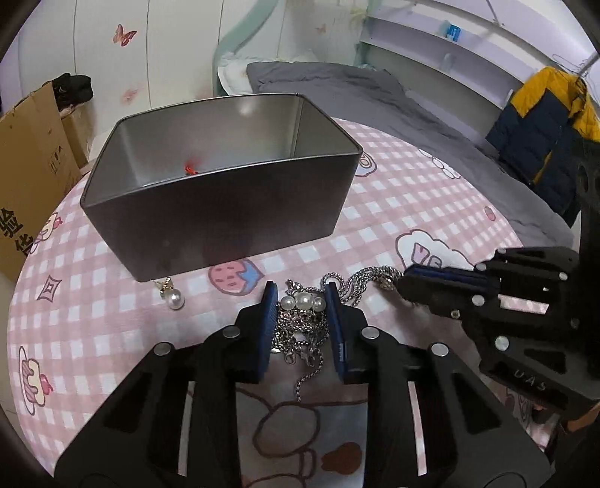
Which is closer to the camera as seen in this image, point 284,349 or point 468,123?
point 284,349

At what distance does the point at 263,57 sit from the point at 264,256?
1.447 m

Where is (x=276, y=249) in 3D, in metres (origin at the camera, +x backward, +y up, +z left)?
(-0.146, -0.012, 0.016)

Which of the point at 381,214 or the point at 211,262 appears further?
the point at 381,214

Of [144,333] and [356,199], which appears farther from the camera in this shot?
[356,199]

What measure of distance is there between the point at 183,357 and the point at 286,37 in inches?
62.73

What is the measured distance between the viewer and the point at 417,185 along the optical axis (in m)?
0.223

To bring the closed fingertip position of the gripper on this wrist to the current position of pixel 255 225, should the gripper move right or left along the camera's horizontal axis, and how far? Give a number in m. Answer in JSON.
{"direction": "left", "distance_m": 0.024}

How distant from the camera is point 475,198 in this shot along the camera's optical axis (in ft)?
0.779

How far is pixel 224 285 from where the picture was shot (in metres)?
0.125

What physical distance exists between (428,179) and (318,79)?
42.83 inches

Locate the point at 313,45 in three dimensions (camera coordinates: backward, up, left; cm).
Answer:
(-119.9, 125.1, -8.0)

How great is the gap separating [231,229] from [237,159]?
97 mm

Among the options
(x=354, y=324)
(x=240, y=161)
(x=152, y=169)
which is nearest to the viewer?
(x=354, y=324)

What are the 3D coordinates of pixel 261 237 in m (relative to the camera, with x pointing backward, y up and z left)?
(-0.130, -0.003, 0.022)

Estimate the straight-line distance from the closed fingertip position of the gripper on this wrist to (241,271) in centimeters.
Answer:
3.7

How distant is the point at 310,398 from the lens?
93mm

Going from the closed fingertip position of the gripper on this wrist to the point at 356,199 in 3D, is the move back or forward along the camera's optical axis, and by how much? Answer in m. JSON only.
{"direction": "forward", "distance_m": 0.059}

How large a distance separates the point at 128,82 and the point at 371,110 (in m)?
1.202

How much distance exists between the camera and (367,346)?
72 millimetres

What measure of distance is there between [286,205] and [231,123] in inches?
3.64

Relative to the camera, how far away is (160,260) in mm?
109

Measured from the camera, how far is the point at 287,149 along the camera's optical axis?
19.6 cm

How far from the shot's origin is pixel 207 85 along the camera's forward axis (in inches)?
41.41

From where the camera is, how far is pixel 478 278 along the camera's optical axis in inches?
3.86

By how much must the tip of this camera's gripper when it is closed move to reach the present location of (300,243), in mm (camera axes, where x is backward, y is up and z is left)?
(-22, 27, 0)

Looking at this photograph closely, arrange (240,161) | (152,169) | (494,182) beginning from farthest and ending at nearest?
1. (494,182)
2. (240,161)
3. (152,169)
